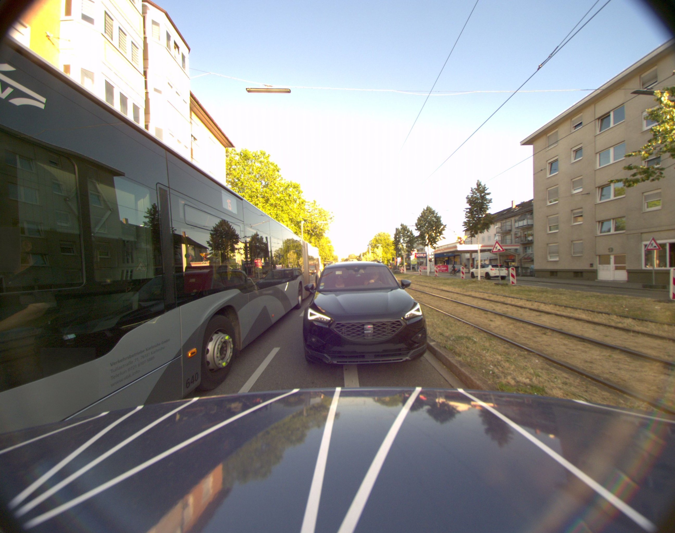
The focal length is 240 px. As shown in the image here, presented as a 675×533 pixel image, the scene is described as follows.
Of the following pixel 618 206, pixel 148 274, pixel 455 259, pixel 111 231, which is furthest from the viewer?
pixel 455 259

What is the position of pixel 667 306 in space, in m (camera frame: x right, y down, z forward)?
(10.71, 1.22, 7.72)

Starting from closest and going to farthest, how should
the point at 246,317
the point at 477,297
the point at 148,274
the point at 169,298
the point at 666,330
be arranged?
the point at 148,274 → the point at 169,298 → the point at 246,317 → the point at 666,330 → the point at 477,297

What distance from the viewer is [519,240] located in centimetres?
4694

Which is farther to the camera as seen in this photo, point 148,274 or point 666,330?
point 666,330

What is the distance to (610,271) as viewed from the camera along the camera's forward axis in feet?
59.3

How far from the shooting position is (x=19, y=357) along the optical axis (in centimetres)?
148

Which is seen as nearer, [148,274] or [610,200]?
[148,274]

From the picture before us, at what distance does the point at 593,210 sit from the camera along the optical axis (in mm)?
19021

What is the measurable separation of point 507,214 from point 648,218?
4063 cm

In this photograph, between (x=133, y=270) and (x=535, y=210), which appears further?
(x=535, y=210)

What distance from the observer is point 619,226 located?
18.8m

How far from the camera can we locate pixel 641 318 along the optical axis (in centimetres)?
666

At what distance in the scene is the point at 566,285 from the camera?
17.8 metres

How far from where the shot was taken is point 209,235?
6.07 meters

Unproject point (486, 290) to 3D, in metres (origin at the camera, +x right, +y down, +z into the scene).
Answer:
(8.59, 1.27, 13.81)

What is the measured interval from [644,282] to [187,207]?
85.6 ft

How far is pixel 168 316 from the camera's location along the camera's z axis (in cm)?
228

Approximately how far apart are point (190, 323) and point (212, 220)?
52.1 inches

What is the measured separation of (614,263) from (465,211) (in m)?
11.9

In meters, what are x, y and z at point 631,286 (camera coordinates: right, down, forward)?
(18.99, 1.13, 15.41)

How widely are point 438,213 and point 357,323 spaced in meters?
27.6

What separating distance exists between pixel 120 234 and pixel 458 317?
776cm
